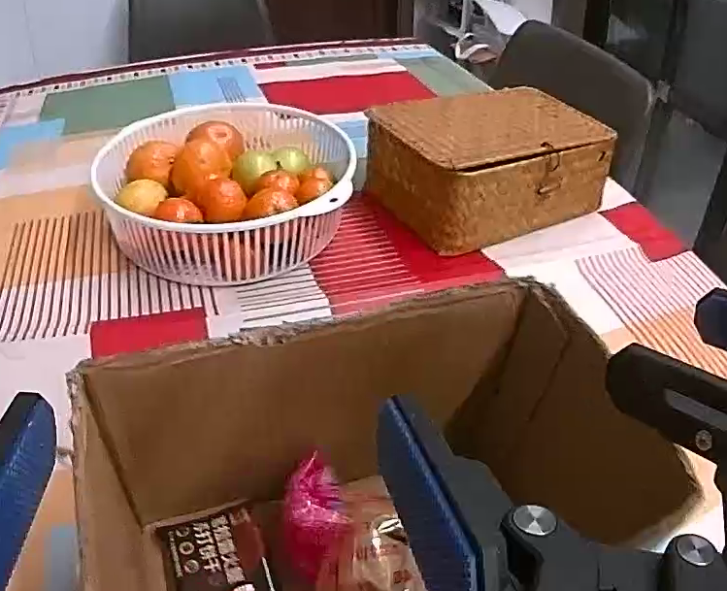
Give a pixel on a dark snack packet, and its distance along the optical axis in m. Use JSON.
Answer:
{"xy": [212, 550], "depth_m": 0.303}

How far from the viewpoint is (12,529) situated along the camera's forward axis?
0.084 metres

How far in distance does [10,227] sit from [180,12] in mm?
1108

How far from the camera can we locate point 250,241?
48.0cm

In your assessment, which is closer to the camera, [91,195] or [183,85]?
[91,195]

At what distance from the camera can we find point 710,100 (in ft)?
4.644

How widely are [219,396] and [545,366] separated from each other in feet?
0.554

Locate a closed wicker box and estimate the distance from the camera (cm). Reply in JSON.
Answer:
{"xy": [490, 164], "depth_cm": 53.1}

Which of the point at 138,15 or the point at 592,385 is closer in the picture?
the point at 592,385

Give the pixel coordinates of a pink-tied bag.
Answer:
(313, 493)

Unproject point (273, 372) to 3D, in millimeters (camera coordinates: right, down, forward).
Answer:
(-41, 35, 271)

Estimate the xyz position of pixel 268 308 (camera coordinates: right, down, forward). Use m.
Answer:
(-0.079, 0.011, 0.496)

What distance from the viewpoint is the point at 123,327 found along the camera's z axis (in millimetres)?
462

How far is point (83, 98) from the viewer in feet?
2.820

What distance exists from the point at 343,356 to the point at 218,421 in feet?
0.223

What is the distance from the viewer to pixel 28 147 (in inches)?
28.16

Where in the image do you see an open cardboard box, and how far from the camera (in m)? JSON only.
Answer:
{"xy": [272, 396], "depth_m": 0.281}

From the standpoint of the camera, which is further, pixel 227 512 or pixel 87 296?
pixel 87 296

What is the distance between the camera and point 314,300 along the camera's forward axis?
0.508 m

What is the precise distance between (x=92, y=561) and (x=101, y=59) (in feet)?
6.117

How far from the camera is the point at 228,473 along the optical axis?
0.312 meters
